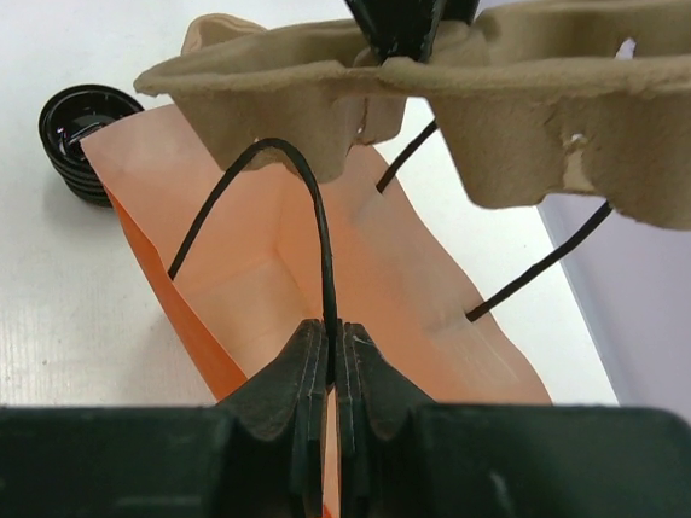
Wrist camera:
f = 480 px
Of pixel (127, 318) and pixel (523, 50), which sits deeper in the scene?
Pixel (127, 318).

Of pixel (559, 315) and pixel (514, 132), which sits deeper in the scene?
Pixel (559, 315).

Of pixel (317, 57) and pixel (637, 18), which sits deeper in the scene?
Pixel (317, 57).

